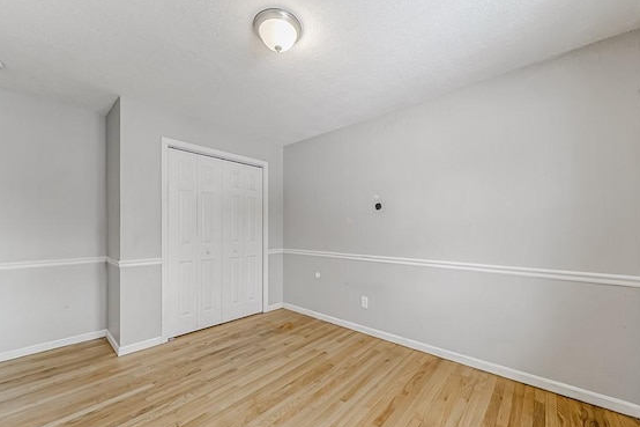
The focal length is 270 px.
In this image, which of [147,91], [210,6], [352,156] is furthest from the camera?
[352,156]

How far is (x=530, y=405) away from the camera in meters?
1.82

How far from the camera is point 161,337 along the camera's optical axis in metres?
2.81

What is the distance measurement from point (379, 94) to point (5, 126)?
3.47 metres

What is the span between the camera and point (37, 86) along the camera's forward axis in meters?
2.51

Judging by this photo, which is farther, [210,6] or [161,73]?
[161,73]

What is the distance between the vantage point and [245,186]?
147 inches

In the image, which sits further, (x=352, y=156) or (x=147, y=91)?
(x=352, y=156)

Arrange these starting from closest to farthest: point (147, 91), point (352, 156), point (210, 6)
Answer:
point (210, 6), point (147, 91), point (352, 156)

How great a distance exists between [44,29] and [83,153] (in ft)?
4.93

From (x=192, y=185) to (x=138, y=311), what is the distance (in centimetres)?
143

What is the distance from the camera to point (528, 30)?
5.91 ft

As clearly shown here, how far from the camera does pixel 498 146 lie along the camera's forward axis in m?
2.30

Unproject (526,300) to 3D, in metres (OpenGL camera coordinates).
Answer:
(1.62, -0.68, -2.11)

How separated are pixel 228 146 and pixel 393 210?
218 centimetres

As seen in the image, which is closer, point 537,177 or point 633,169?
point 633,169

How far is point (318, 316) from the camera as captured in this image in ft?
11.8

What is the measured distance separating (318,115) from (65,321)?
134 inches

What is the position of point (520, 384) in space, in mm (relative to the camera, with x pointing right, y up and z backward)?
(1560, -1335, -2067)

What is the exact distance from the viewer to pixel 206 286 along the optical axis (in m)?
3.28

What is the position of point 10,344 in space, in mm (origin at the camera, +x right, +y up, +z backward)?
(-2849, -1211, -2487)

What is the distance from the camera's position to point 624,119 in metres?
1.80

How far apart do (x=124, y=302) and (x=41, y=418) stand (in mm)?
1014
